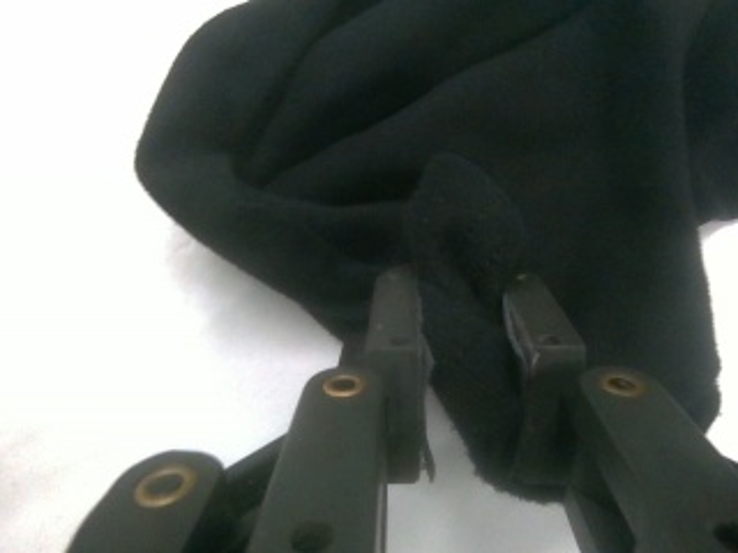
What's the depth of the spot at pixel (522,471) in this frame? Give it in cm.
around 7.8 cm
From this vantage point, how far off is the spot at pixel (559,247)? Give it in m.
around 0.148 m
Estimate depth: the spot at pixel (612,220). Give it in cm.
around 15.1 cm
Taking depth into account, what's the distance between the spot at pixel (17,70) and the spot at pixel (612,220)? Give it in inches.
around 8.1 in
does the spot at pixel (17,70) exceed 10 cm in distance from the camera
yes
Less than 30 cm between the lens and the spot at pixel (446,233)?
yes
